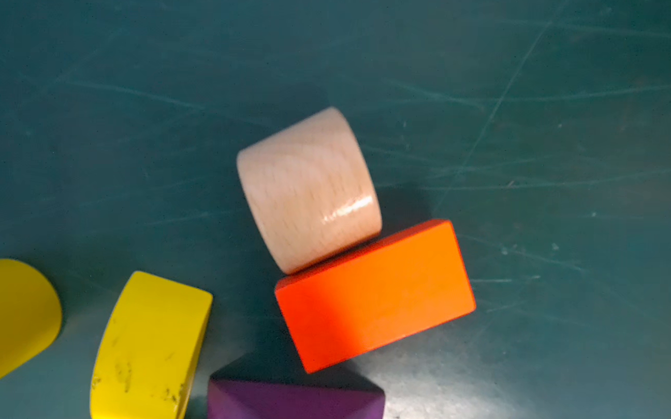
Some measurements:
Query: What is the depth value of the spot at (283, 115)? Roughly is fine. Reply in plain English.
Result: Around 104 millimeters.
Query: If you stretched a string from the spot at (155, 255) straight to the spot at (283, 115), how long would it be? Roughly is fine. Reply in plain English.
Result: Roughly 56 millimeters in a straight line.
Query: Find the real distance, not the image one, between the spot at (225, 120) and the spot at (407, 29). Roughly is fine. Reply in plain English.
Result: Best guess: 56 millimeters.
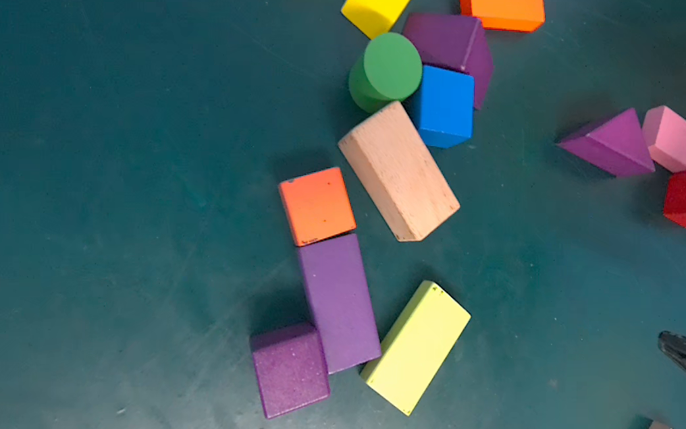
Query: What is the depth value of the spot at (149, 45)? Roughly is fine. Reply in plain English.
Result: Around 217 millimeters.
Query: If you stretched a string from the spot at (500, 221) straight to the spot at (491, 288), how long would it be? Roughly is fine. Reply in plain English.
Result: Roughly 38 millimeters in a straight line.
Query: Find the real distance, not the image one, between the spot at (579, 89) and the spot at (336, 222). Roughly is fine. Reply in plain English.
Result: Best guess: 185 millimeters.
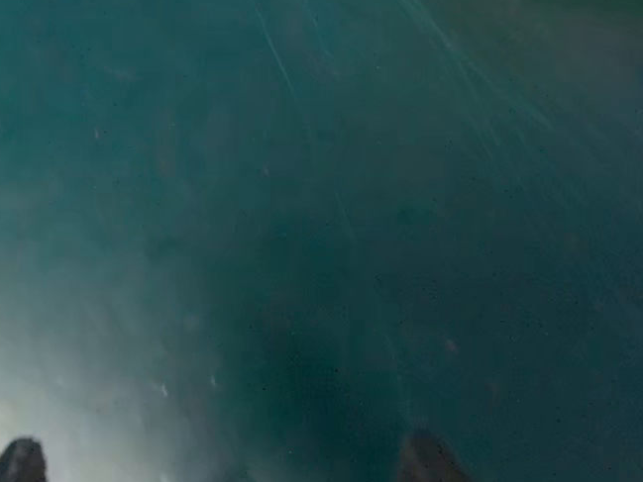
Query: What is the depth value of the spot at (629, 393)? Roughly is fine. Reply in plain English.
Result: Around 160 millimeters.
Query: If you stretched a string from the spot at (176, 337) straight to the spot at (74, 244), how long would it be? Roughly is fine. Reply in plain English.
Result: Roughly 31 millimeters in a straight line.
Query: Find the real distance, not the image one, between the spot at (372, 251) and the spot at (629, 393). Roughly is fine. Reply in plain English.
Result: Best guess: 58 millimeters.
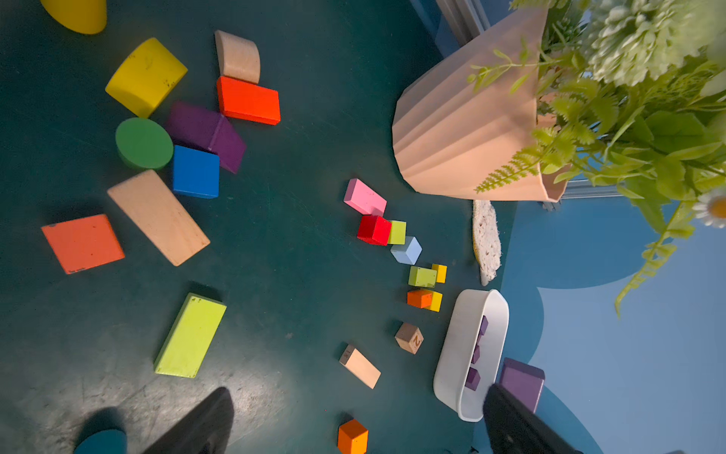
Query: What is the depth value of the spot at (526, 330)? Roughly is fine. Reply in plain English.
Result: Around 683 millimeters.
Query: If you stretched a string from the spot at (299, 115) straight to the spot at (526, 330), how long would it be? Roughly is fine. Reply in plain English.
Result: Roughly 744 millimeters in a straight line.
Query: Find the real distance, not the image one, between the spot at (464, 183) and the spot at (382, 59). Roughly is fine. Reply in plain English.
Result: Best guess: 190 millimeters.
